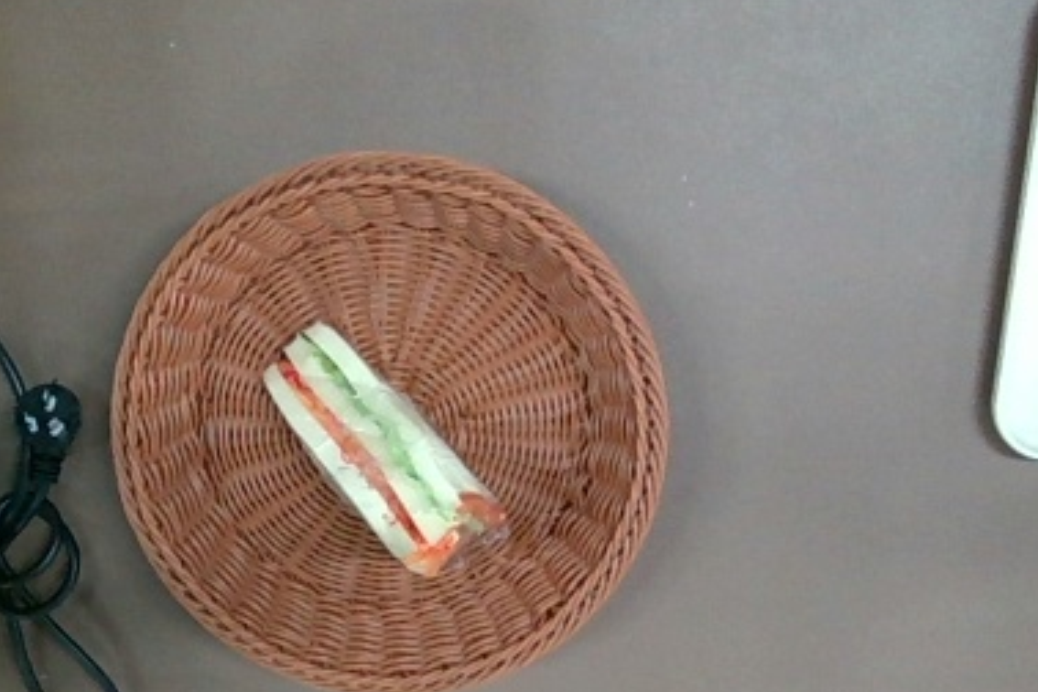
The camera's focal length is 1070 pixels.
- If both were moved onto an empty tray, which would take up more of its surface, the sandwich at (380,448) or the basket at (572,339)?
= the basket
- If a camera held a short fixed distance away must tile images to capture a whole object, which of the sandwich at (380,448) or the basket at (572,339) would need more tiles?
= the basket
